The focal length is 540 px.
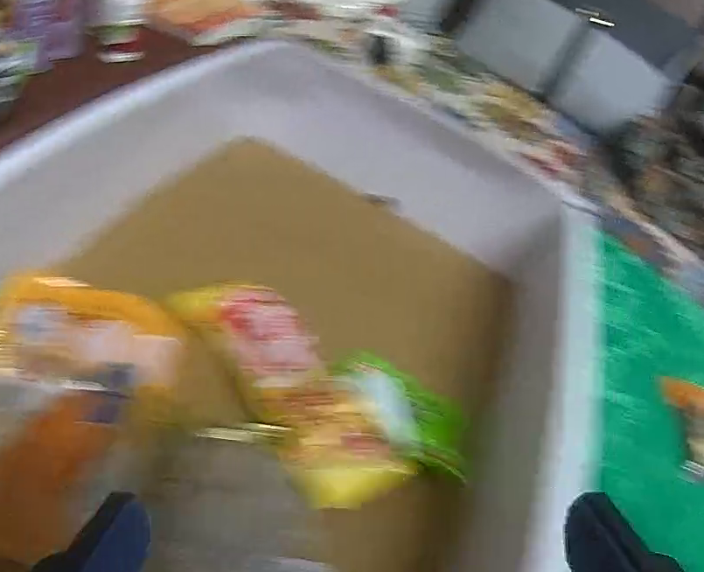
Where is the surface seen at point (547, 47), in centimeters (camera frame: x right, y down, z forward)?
(47.9, -60.3, 118.5)

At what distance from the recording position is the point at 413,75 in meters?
1.032

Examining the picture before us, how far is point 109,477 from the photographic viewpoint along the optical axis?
0.189 m

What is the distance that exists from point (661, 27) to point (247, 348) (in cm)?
138.2

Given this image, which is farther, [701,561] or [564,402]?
[701,561]

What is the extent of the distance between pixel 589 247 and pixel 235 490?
30.3cm

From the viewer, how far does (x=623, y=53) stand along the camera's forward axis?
44.70 inches

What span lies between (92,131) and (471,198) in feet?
1.053

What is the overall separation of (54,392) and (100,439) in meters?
0.032

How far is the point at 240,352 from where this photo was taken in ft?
1.008

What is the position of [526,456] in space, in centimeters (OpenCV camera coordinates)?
(8.5, 8.1, 24.2)

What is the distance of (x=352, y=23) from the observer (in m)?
1.173

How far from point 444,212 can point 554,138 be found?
74.4cm

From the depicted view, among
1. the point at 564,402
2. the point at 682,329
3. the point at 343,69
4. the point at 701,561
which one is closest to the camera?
the point at 564,402

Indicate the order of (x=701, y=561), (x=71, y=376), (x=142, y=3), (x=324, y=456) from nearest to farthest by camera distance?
(x=71, y=376)
(x=324, y=456)
(x=701, y=561)
(x=142, y=3)

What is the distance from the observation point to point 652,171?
1.012 metres

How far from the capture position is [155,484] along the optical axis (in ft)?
0.639

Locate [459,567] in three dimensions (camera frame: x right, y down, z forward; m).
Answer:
(0.054, 0.139, 0.238)

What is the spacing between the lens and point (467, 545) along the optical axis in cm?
24.5

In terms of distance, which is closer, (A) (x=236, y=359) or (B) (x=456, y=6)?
(A) (x=236, y=359)

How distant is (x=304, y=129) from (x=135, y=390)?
337mm

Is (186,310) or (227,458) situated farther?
(186,310)

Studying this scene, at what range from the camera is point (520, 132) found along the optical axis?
102.1 centimetres
